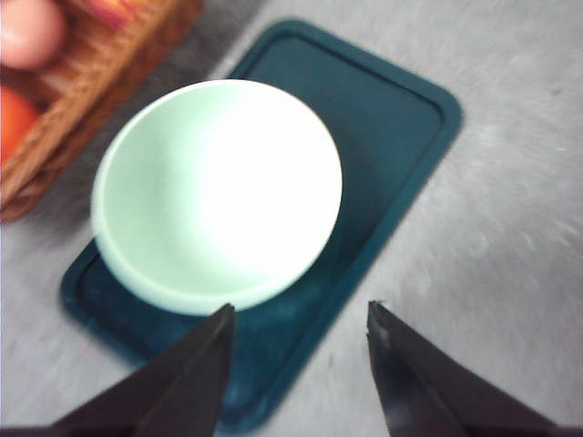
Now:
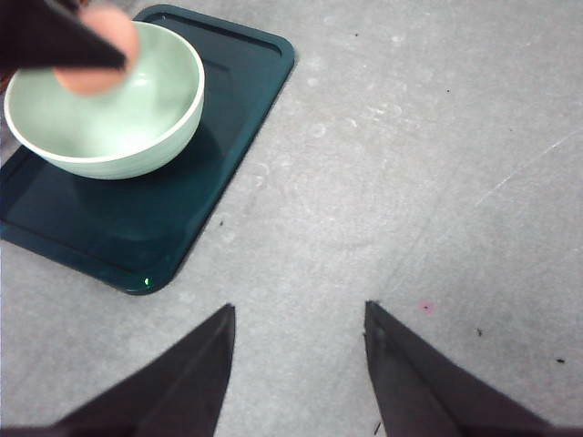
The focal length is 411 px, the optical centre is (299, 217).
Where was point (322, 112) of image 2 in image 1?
[487, 217]
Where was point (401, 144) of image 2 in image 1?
out of view
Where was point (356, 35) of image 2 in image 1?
[555, 94]
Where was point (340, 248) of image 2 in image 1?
out of view
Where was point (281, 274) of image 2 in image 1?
out of view
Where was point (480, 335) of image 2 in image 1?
out of view
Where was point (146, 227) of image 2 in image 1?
[241, 353]
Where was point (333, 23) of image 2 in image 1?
[524, 68]
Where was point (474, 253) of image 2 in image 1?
out of view
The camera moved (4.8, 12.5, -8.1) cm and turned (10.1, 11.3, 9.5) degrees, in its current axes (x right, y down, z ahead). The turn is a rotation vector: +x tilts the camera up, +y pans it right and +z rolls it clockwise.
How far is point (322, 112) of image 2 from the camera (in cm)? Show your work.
Same point in image 1: (487, 217)
Lens distortion: small
With the camera's turn undone = (487, 217) rotated by (-10.1, -11.3, -9.5) degrees = (401, 265)
Disparity in y = 265 - 112 = 153 px
Pixels from centre = 265 - 217 = 48 px
Depth = (focal length · move down - pixels from centre · move ahead) / disparity = (411 · 12.5 - 48 · (-8.1)) / 153 = (5137.5 - (-388.8)) / 153 = 5526.3 / 153 = 36.1 cm
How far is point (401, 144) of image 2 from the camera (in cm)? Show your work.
Same point in image 1: out of view, so can't triangulate
Estimated depth ≈ 34.9 cm
